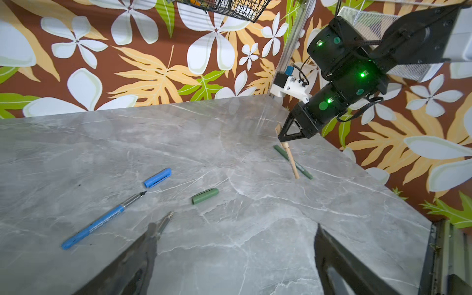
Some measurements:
1. Find the left/right offset of the green pen at (307,174) relative to the tips of the gripper. Give it in centimetres.
20.6 centimetres right.
2. Find the left/right offset of the blue pen at (118,209) relative to the tips of the gripper. Give it in centimetres.
19.5 centimetres left.
3. Can you tell how far the green pen at (307,174) is from the camera in centimetres?
~47.0 centimetres.
